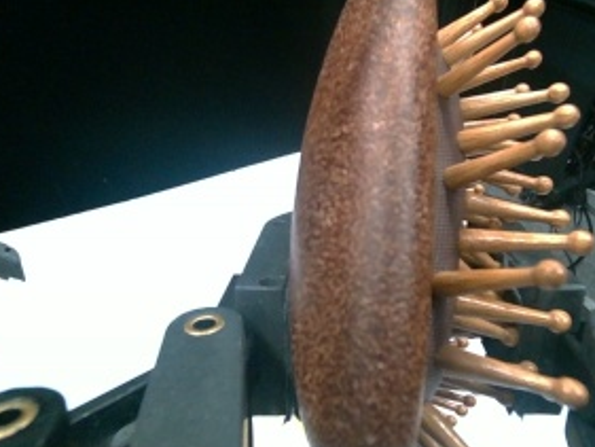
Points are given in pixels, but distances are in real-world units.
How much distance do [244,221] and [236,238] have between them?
0.03 meters

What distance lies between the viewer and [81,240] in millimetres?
481

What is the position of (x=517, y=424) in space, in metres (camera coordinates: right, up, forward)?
(0.165, -0.151, 0.331)

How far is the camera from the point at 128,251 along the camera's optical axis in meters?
0.47

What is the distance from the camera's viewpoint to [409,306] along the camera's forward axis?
0.06 metres

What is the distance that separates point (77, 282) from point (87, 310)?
0.04 meters

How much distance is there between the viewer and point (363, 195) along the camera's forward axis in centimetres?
5.8

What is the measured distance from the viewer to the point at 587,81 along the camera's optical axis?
1249 millimetres

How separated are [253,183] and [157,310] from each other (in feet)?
0.65

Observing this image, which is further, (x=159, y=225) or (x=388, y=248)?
(x=159, y=225)

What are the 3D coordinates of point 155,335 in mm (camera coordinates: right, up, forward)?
(-116, -93, 399)

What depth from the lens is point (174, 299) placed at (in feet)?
1.40

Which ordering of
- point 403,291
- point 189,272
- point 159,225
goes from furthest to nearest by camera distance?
point 159,225, point 189,272, point 403,291

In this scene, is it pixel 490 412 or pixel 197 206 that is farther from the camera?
pixel 197 206

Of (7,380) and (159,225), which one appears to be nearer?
(7,380)

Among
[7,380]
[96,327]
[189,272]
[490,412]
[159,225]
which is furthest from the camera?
[159,225]

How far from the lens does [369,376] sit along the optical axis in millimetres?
56

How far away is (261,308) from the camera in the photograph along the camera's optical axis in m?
0.08

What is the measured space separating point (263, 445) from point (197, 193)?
0.974 feet

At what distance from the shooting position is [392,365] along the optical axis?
0.06 m

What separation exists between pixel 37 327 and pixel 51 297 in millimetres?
30

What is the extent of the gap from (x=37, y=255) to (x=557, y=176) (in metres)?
1.53

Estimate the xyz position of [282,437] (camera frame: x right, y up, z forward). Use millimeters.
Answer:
(-10, -151, 330)
